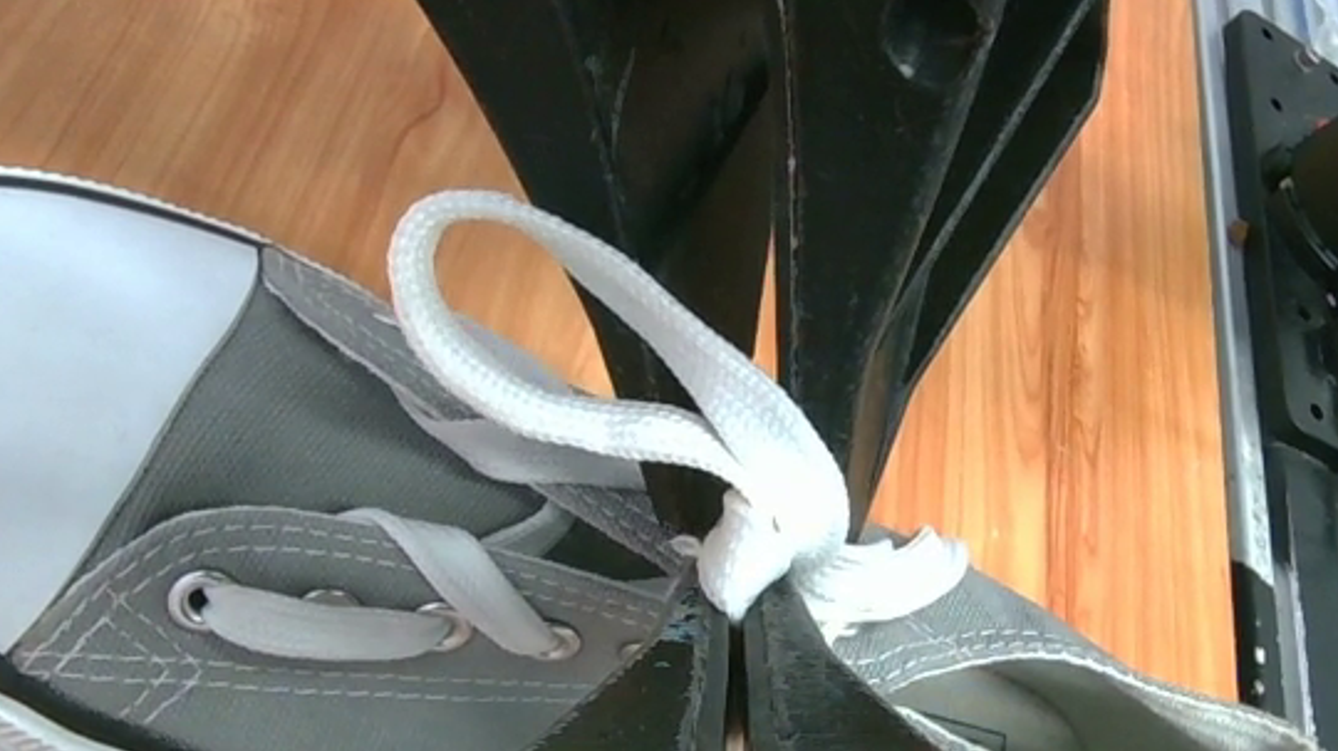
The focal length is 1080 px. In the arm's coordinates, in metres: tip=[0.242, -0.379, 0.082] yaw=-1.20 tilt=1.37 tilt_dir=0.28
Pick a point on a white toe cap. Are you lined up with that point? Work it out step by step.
White toe cap: pixel (11, 313)
Spot straight below the gripper: (586, 693)
Error right in the picture ≈ -0.099 m
Error up in the picture ≈ 0.030 m
Picture right, in the arm's axes = (cos(yaw), sin(yaw)) = (cos(-1.20), sin(-1.20)) = (0.362, -0.932)
Picture up, in the arm's axes = (-sin(yaw), cos(yaw)) = (0.932, 0.362)
Move = error right * picture right + error up * picture up = -0.099 * (0.362, -0.932) + 0.030 * (0.932, 0.362) = (-0.008, 0.103) m
Goal = tip + move = (0.242, -0.379) + (-0.008, 0.103) = (0.234, -0.276) m
Length of the move = sqrt((-0.008)^2 + 0.103^2) = 0.103 m
Lined up (within 0.02 m)? 0.103 >= 0.02, so no
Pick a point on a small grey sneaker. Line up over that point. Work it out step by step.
Small grey sneaker: pixel (209, 519)
Spot straight below the gripper: (586, 693)
Error right in the picture ≈ -0.069 m
Error up in the picture ≈ 0.005 m
Picture right, in the arm's axes = (cos(yaw), sin(yaw)) = (cos(-1.20), sin(-1.20)) = (0.362, -0.932)
Picture up, in the arm's axes = (-sin(yaw), cos(yaw)) = (0.932, 0.362)
Move = error right * picture right + error up * picture up = -0.069 * (0.362, -0.932) + 0.005 * (0.932, 0.362) = (-0.020, 0.066) m
Goal = tip + move = (0.242, -0.379) + (-0.020, 0.066) = (0.222, -0.313) m
Length of the move = sqrt((-0.020)^2 + 0.066^2) = 0.069 m
Lined up before the move (within 0.02 m)? 0.069 >= 0.02, so no
